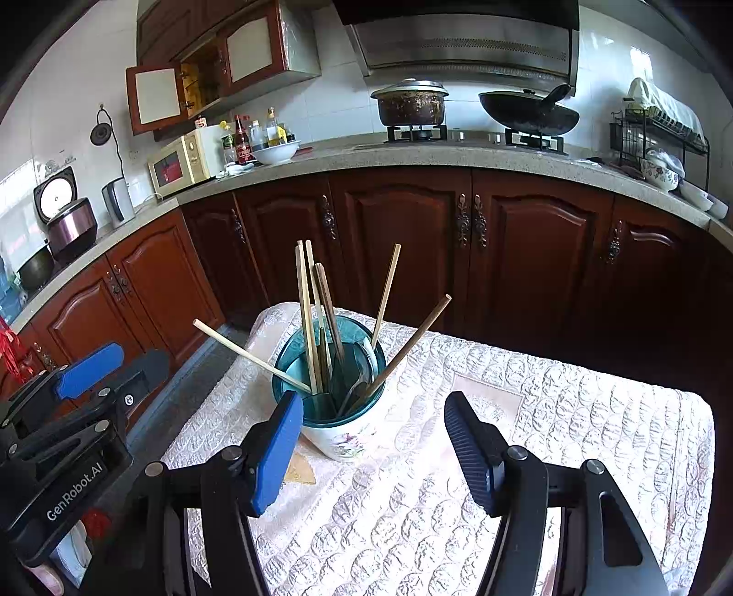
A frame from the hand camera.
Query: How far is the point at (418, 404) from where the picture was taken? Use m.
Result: 0.365 metres
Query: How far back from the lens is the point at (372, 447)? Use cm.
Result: 32.9 centimetres
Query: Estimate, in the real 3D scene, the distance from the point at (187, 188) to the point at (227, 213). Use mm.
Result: 536 millimetres
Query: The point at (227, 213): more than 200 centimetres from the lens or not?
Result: no
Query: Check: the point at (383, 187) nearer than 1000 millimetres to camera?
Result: yes
